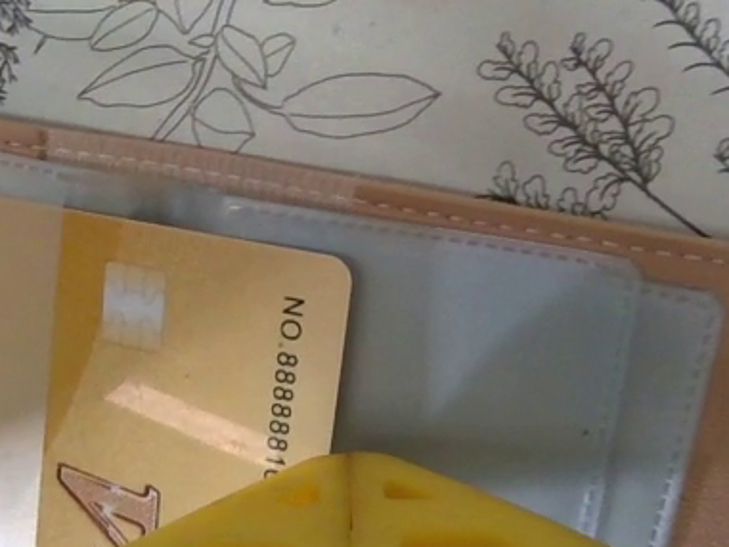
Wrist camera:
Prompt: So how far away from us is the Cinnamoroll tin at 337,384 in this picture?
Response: No Cinnamoroll tin in view, so I can't say.

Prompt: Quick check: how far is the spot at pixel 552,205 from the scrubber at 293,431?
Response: I can't answer that: there isn't a scrubber in the photo.

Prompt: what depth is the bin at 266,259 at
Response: I can't spot any bin.

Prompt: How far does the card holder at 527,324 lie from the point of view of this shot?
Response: 9.8cm

